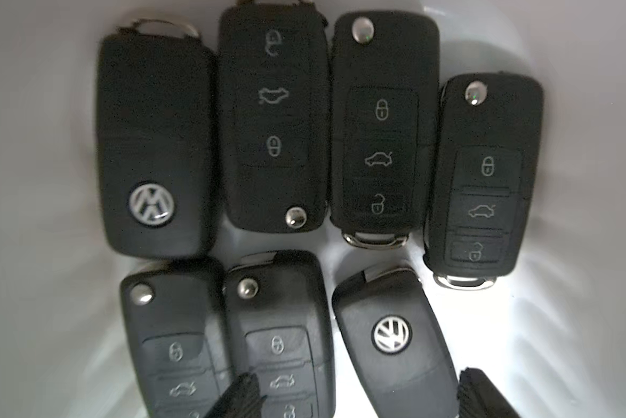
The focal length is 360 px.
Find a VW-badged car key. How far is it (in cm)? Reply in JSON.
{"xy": [393, 358], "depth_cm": 12.2}
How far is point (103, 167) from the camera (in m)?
0.102
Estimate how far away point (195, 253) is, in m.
0.112
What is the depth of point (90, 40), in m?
0.100
